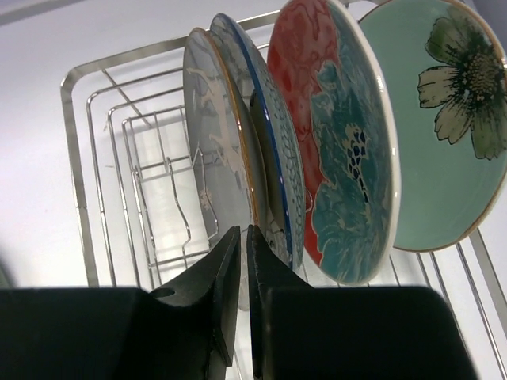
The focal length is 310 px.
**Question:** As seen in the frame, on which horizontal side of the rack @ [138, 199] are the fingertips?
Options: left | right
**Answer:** right

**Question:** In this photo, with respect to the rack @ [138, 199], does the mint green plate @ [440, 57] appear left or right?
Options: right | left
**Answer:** right

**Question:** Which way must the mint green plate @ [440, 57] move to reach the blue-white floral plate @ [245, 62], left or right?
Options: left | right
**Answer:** left

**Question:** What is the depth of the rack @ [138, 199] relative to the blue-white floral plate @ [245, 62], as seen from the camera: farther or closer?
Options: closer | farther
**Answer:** farther

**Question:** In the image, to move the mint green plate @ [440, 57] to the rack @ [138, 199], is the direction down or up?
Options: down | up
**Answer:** down

